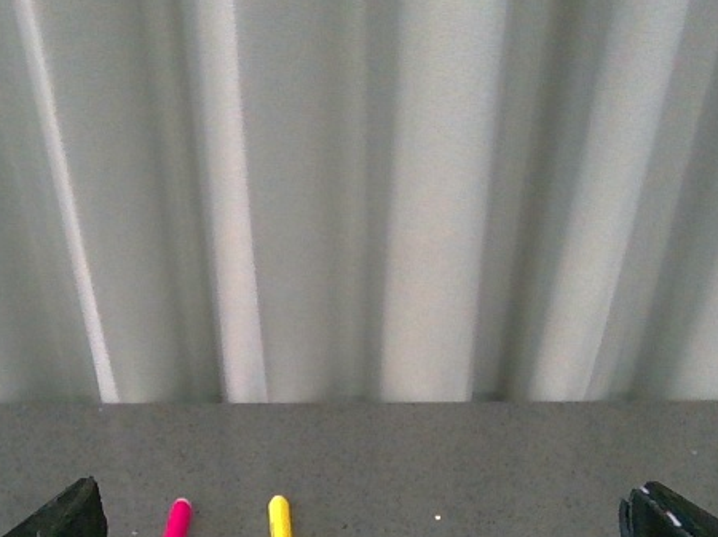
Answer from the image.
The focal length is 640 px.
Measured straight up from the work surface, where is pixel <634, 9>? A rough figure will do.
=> ~35 cm
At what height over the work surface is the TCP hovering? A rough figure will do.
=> ~29 cm
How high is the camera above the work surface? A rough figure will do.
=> ~35 cm
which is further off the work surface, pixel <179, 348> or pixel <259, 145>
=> pixel <259, 145>
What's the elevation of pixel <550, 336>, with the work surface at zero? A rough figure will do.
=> ~7 cm
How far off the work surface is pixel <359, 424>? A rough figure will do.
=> ~0 cm
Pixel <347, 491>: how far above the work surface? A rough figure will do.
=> ~0 cm
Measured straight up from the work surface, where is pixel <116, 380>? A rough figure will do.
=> ~3 cm
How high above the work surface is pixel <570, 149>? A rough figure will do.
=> ~25 cm
